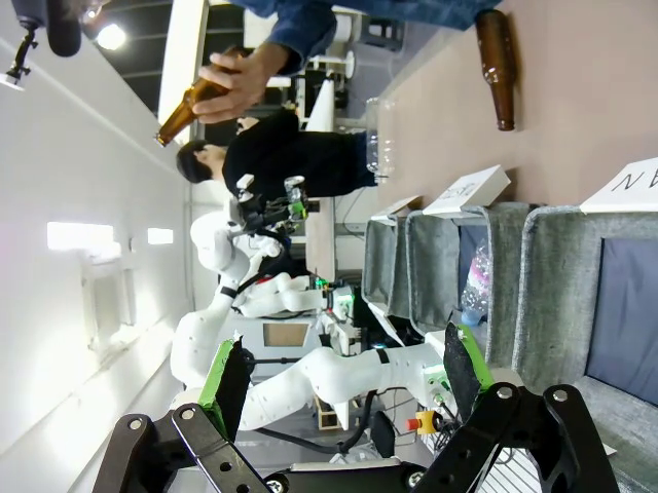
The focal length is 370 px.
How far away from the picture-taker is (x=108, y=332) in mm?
2658

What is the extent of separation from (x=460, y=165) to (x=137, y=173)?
11.811 ft

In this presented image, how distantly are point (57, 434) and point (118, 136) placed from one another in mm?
2596

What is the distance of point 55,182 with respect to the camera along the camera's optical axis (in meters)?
2.052

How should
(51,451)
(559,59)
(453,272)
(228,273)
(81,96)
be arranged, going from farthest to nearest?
(81,96)
(51,451)
(228,273)
(453,272)
(559,59)

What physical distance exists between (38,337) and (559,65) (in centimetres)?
257.1

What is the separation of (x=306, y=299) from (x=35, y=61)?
7.721 ft

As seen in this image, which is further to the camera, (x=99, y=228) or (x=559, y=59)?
(x=99, y=228)

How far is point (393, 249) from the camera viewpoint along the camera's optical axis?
0.858 m

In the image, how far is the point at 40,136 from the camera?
6.043 ft

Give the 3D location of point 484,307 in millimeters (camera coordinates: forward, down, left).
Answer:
(489, 70, -227)

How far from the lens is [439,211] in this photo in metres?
0.505

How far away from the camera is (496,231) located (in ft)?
1.235

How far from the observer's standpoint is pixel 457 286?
62.5 centimetres

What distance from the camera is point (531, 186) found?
1.448 ft

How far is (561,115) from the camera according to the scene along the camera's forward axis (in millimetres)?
363

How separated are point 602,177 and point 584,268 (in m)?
0.100

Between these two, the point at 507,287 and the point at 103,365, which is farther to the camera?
the point at 103,365

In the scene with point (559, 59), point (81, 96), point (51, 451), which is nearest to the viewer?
point (559, 59)

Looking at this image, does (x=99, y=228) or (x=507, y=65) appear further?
(x=99, y=228)

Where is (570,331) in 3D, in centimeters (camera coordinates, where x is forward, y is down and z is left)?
(34.4, 8.0, -27.1)

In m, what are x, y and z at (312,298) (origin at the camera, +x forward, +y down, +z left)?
(2.112, 0.229, 0.060)

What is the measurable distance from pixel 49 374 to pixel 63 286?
2.010 ft
